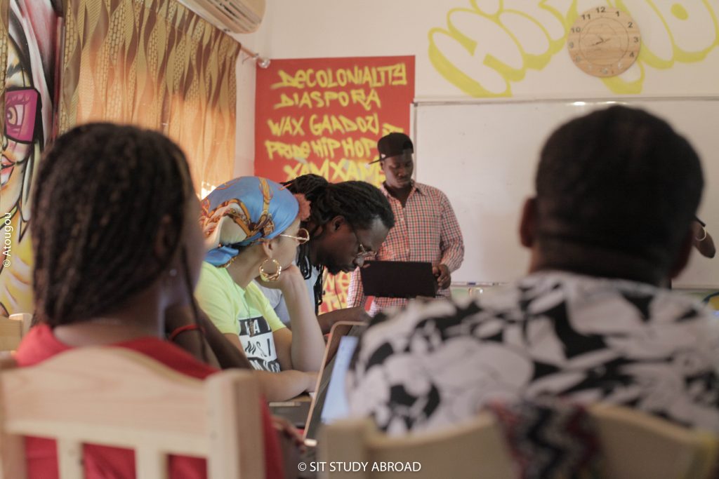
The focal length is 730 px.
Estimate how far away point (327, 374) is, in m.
1.38
